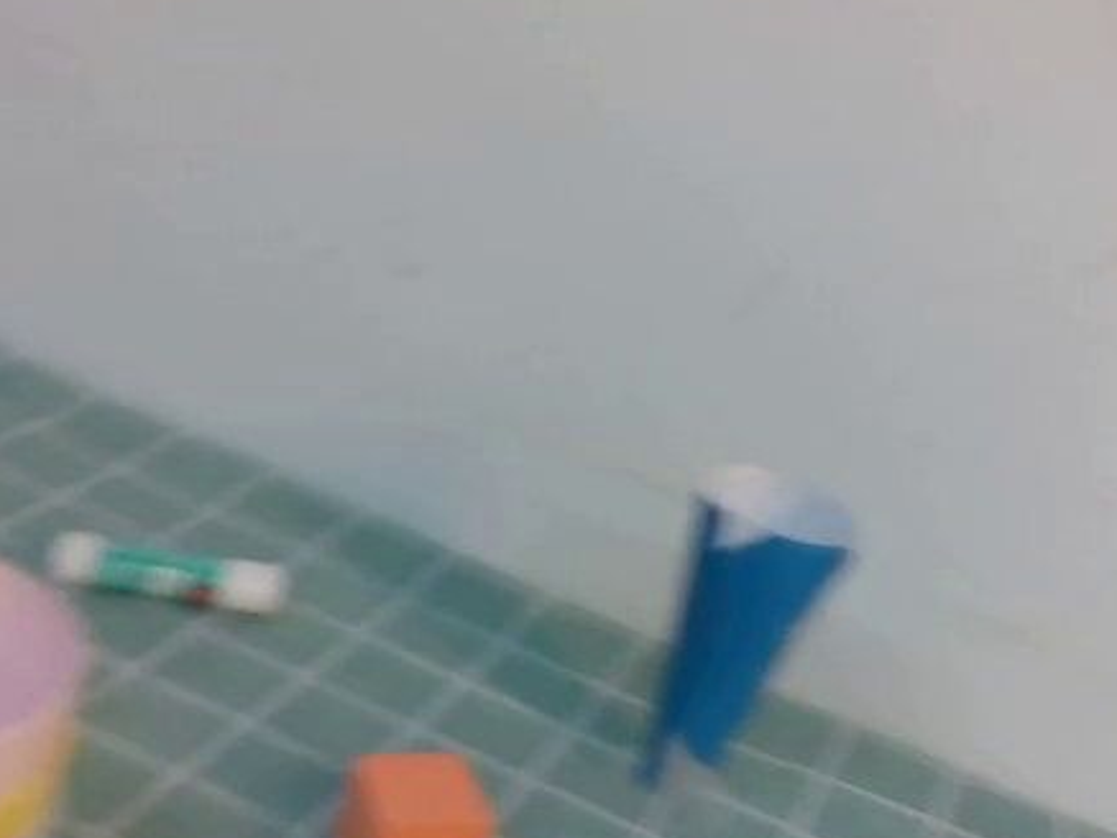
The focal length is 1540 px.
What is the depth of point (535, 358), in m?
0.655
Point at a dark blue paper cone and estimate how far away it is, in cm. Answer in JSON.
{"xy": [768, 537], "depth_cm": 50.6}
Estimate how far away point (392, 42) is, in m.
0.624
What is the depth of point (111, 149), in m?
0.690
